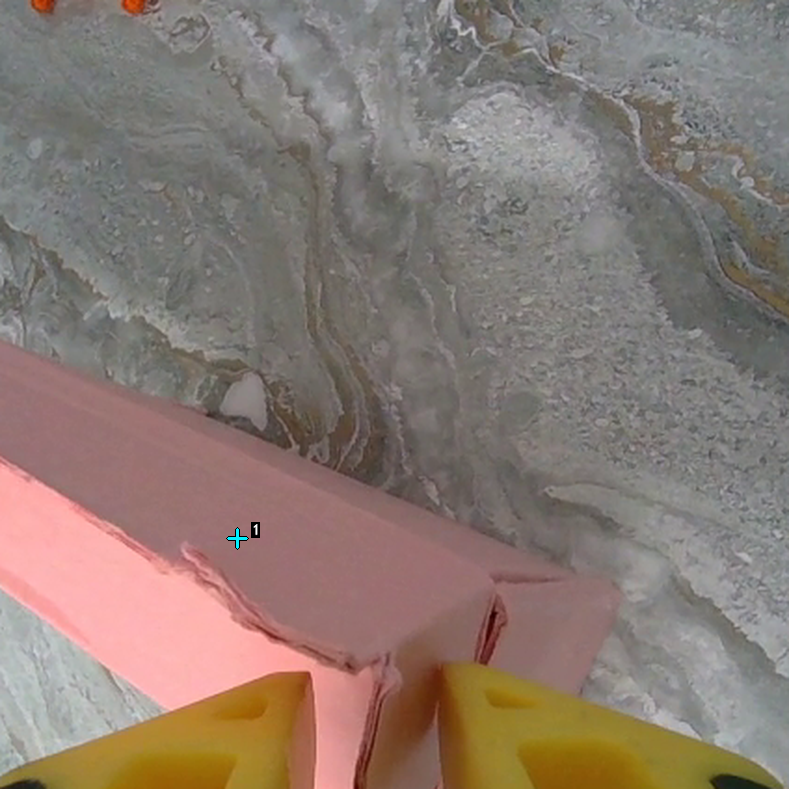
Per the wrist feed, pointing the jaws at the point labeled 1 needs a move up.
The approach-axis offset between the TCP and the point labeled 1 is 1.6 centimetres.
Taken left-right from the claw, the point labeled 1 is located 1.9 centimetres to the left.
